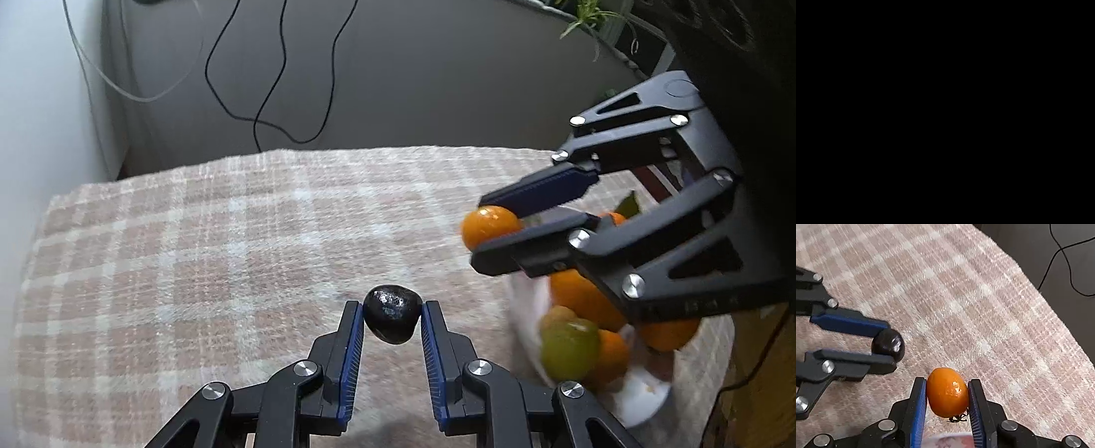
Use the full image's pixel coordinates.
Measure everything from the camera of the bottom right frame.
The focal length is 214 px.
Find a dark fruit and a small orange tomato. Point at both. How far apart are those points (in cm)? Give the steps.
Dark fruit: pixel (888, 345), depth ≈ 14.0 cm
Small orange tomato: pixel (947, 392), depth ≈ 10.8 cm
Difference across the image ≈ 4.5 cm
Depth difference = 14.0 - 10.8 = 3.2 cm
Distance = √(difference across the image² + depth difference²) = √(4.5² + 3.2²) = 5.5 cm
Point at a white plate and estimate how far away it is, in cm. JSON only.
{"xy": [950, 441], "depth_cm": 13.4}
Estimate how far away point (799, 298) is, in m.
0.117
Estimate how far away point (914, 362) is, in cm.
18.6
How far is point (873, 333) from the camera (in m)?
0.151
